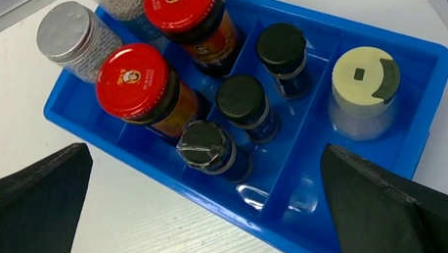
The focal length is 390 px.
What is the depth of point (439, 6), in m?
0.40
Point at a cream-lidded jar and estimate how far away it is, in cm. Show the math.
Position in the image: (364, 106)
Endpoints: (332, 92), (396, 94)
Apparent size = sqrt((396 - 332)^2 + (94 - 92)^2) = 64 px
Real size: about 4.5 cm
Distance from the camera = focal length * real size / apparent size = 390 * 4.5 / 64 = 27.4 cm
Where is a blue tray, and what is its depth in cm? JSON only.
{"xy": [291, 221], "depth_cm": 37.1}
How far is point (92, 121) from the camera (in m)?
0.47
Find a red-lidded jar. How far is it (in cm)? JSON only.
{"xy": [183, 1], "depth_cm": 32.6}
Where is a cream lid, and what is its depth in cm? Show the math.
Position in the image: (366, 74)
Endpoints: (365, 47), (365, 117)
Apparent size = 117 - 47 = 70 px
Real size: about 5.3 cm
Distance from the camera = focal length * real size / apparent size = 390 * 5.3 / 70 = 29.5 cm
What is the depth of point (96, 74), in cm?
37.5
